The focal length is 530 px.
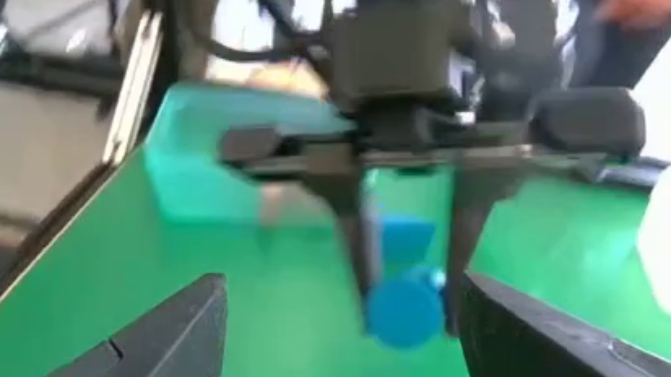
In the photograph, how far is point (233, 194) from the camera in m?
0.425

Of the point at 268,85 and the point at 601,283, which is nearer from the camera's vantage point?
the point at 601,283

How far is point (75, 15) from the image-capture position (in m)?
2.795

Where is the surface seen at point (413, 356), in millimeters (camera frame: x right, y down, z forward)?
(51, 110, 347)

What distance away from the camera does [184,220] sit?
1.421 feet

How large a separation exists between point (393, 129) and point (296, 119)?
27.4 centimetres

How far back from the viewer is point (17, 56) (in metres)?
0.590

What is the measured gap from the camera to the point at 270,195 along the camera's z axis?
0.428 m

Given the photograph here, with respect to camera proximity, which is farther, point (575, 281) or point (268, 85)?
point (268, 85)

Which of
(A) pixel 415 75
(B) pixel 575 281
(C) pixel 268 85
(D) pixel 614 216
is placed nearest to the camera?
(A) pixel 415 75

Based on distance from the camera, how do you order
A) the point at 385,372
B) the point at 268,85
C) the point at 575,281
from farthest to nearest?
the point at 268,85
the point at 575,281
the point at 385,372

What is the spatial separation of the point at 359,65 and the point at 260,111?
306mm

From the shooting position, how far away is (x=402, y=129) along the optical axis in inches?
9.19

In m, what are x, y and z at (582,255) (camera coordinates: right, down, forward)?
(0.210, 0.058, 0.461)

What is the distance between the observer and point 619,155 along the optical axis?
0.214 metres

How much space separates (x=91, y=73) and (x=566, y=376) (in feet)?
2.068

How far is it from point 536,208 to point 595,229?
5.3cm

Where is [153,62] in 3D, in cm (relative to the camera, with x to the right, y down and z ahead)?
(-18.1, -12.5, 52.2)

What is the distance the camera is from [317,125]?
0.499 meters

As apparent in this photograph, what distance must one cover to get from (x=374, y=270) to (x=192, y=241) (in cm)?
21.5

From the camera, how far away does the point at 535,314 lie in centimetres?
8.5

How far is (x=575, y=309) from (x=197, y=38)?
432 millimetres

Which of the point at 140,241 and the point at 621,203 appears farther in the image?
the point at 621,203
